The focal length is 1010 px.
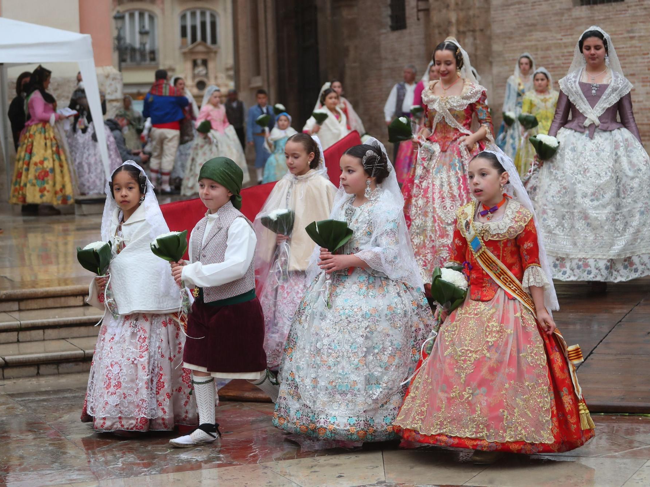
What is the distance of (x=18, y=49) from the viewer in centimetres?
1152

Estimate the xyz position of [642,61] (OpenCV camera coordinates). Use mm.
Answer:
(5471, -3141, 17460)

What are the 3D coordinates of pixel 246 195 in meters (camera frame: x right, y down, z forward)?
(-0.54, -0.33, 7.03)

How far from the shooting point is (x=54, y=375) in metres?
7.03

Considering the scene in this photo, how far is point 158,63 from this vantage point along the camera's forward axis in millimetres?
63206

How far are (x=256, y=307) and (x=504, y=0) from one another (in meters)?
15.4

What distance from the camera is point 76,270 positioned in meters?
8.80

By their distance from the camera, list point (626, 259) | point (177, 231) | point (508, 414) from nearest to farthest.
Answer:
1. point (508, 414)
2. point (177, 231)
3. point (626, 259)

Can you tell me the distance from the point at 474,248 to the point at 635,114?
14054mm

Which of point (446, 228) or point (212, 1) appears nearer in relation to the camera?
point (446, 228)

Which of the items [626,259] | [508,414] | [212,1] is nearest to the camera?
[508,414]

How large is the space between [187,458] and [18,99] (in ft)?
34.3

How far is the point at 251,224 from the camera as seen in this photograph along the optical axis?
18.1 ft

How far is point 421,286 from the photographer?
16.9 ft

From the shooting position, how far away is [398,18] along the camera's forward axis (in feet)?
76.1

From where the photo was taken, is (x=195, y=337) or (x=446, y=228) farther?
(x=446, y=228)

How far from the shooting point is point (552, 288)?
482 cm

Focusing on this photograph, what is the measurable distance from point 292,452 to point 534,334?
1296 millimetres

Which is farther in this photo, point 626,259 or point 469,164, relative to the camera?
point 626,259

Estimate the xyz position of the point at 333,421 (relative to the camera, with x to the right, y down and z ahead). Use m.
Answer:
(0.04, 0.84, 4.80)

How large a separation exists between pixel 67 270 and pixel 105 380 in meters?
3.69

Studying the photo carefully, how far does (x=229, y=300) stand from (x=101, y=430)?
3.31 ft

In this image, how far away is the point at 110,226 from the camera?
5.58 m
